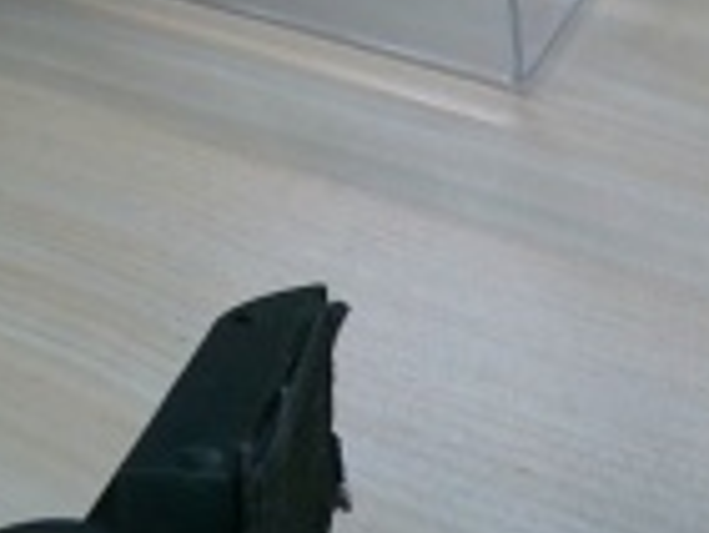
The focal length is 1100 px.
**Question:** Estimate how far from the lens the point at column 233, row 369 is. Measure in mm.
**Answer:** It's roughly 87 mm from the lens.

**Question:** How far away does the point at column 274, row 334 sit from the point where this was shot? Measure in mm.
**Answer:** It's about 93 mm away.

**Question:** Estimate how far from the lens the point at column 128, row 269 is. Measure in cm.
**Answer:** About 20.1 cm.

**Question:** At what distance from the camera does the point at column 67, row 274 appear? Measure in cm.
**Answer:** The camera is 20.3 cm from the point at column 67, row 274.

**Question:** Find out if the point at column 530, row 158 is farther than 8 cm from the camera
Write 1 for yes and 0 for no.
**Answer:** 1

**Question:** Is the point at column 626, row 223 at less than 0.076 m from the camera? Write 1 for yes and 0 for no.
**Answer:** 0

